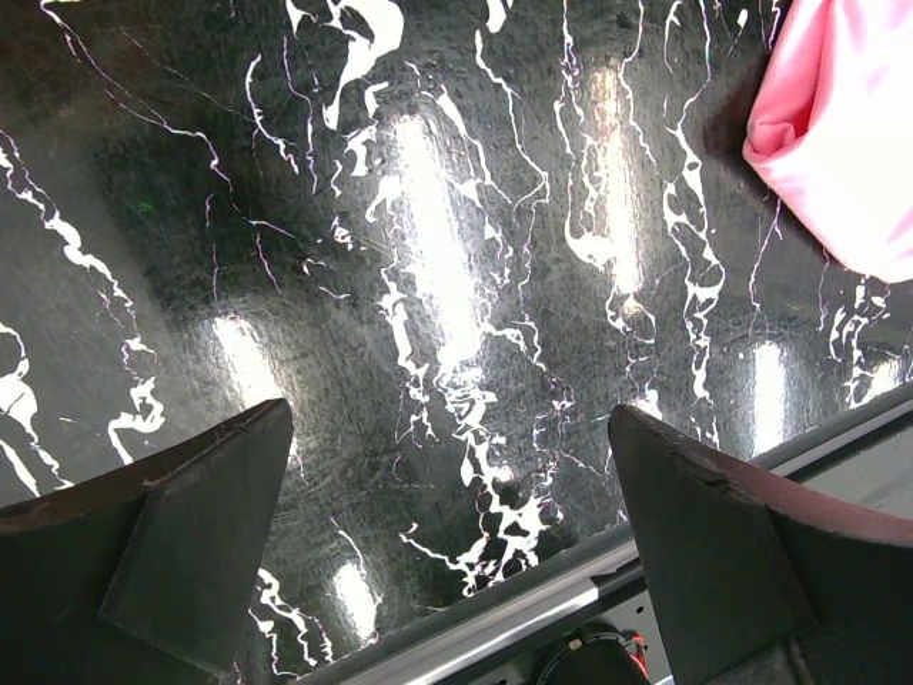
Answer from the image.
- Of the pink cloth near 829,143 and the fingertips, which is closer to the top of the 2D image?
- the pink cloth near 829,143
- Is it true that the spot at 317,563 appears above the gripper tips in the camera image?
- no
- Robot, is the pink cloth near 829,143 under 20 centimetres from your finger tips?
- no
